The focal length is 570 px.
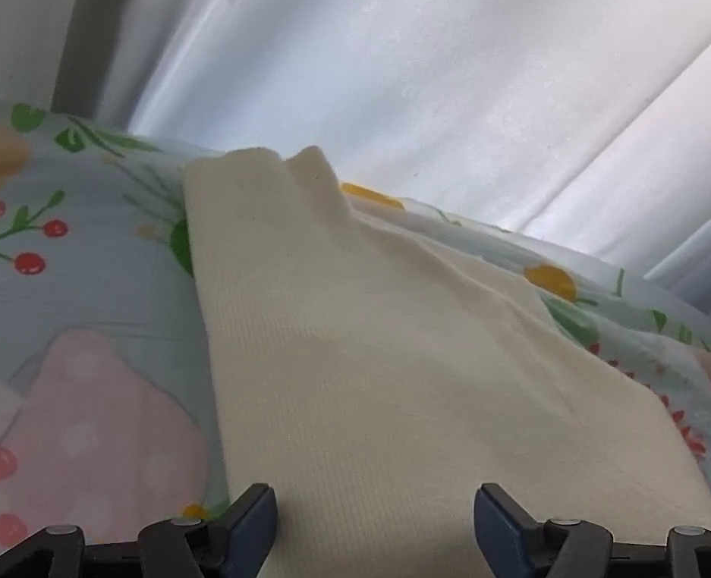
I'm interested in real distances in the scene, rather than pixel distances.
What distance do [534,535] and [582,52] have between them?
1.230ft

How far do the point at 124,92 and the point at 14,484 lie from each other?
0.849 ft

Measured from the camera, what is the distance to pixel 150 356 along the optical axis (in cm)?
21.3

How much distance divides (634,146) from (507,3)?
0.621 ft

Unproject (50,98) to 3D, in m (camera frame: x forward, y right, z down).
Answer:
(0.310, -0.192, -0.126)

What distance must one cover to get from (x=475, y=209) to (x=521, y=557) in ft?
1.379

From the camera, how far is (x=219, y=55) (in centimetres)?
32.8

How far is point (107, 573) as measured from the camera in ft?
0.267

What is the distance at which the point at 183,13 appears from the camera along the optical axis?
30.0cm

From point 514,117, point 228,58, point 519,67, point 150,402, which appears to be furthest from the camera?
point 514,117

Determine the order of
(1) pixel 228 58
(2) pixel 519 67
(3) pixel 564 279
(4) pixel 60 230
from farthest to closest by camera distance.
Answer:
(3) pixel 564 279 → (2) pixel 519 67 → (1) pixel 228 58 → (4) pixel 60 230

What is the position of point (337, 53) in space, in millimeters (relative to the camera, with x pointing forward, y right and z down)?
(349, -12, -155)

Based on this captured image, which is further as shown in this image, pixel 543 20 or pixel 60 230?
pixel 543 20

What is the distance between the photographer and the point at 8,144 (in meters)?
0.252

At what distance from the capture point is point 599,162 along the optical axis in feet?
1.502

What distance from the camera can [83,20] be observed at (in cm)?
28.1

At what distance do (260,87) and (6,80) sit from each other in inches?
6.54

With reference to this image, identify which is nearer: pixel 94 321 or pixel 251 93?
pixel 94 321

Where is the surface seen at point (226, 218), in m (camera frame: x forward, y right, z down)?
(0.260, -0.060, -0.033)

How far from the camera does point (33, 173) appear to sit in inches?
9.75

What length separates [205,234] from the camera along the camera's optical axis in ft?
0.829

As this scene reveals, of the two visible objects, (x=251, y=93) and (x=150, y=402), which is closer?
(x=150, y=402)

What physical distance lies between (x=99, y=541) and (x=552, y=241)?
480 millimetres
